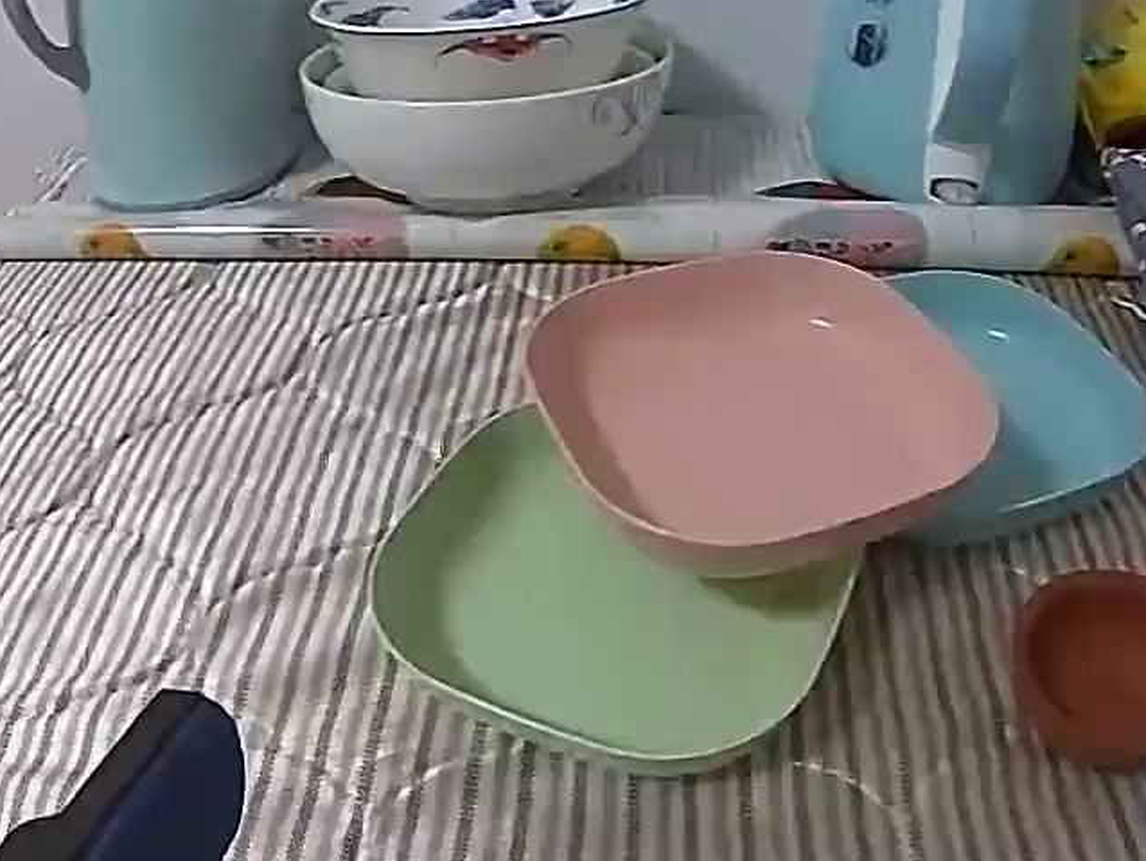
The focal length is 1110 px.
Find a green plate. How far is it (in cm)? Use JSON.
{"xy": [608, 604], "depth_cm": 35.7}
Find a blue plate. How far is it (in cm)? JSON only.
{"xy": [1039, 407], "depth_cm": 44.1}
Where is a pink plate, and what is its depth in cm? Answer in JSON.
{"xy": [760, 407], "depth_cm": 39.1}
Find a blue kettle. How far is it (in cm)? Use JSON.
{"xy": [949, 2], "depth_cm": 49.2}
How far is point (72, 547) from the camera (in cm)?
36.5
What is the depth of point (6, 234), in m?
0.512
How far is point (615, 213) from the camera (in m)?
0.521
